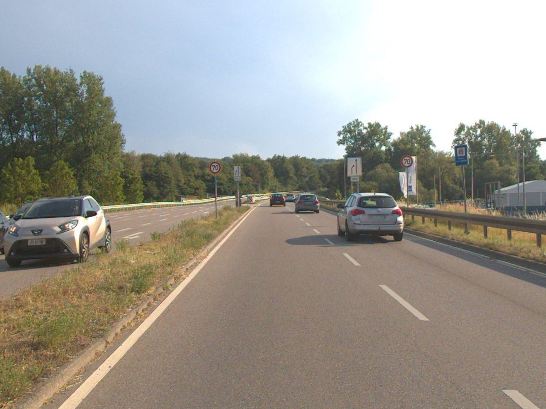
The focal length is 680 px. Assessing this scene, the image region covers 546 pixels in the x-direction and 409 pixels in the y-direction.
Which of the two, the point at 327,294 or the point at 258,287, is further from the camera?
the point at 258,287

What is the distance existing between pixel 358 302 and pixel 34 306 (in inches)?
168

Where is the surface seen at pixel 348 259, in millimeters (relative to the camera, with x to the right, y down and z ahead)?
(1753, 1225, 15760)

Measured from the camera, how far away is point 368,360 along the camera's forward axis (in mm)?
6343

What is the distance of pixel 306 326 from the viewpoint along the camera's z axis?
7.98m

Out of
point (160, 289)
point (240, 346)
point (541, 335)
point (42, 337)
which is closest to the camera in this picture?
point (42, 337)

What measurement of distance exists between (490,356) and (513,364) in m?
0.29

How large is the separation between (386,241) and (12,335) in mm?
15702

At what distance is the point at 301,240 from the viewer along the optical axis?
22234 millimetres

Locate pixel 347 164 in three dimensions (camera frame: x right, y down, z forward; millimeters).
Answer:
(6471, -3328, 59003)

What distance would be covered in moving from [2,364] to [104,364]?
88 cm

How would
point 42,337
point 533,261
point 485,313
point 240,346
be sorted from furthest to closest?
point 533,261
point 485,313
point 240,346
point 42,337

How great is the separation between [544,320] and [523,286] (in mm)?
3054

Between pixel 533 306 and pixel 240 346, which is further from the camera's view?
pixel 533 306

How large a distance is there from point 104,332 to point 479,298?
5522 mm

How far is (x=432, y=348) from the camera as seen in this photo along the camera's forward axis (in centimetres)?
684

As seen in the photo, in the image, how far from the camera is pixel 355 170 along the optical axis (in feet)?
193

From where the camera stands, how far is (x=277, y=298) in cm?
1014

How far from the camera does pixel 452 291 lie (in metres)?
10.5

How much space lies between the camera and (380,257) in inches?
640

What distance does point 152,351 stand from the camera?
22.1ft

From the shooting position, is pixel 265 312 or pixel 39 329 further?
pixel 265 312

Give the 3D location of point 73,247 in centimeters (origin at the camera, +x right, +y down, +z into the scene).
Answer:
(-446, 92, 1541)
